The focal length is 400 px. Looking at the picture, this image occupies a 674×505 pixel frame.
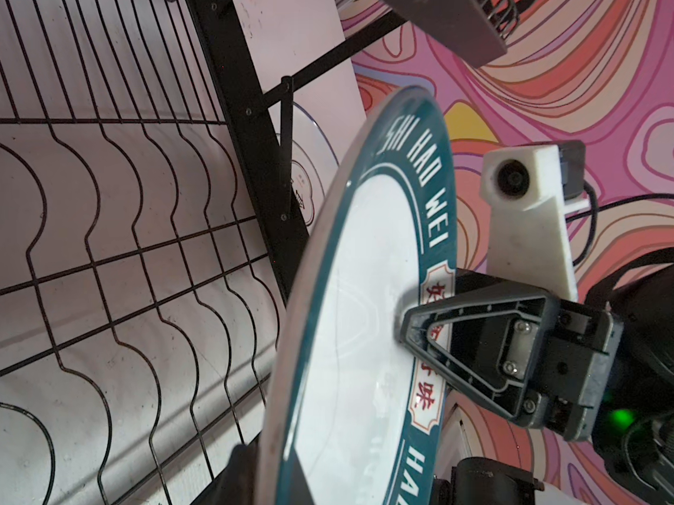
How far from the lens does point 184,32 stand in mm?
349

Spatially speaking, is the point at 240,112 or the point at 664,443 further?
the point at 240,112

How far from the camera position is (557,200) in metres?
0.236

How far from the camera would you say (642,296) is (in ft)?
0.905

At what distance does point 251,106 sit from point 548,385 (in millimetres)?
287

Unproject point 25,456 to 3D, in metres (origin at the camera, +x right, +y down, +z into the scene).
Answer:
(-0.168, 0.104, 0.187)

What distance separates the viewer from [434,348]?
217 mm

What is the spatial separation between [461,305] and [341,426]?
0.092 metres

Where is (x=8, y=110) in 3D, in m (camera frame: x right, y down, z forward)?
(-0.194, -0.079, 0.200)

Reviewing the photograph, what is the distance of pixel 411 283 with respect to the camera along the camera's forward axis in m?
0.212

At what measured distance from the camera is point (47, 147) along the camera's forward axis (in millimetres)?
216

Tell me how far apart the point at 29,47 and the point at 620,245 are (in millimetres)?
748

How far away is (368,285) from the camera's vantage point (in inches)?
6.71

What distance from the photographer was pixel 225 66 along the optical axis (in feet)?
1.144

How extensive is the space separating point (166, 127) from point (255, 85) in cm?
8.7

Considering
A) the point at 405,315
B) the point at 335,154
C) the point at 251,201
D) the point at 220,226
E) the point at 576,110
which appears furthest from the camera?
the point at 576,110

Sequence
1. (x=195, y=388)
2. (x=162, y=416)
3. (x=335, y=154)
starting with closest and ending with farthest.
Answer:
(x=162, y=416) < (x=195, y=388) < (x=335, y=154)

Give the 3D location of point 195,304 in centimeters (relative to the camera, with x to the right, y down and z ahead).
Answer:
(-11.2, 3.8, 29.7)

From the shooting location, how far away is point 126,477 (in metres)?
0.231

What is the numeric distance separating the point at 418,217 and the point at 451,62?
0.633m

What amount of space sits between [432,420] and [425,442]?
0.012 meters

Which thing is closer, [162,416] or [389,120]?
[389,120]

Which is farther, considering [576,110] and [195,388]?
[576,110]
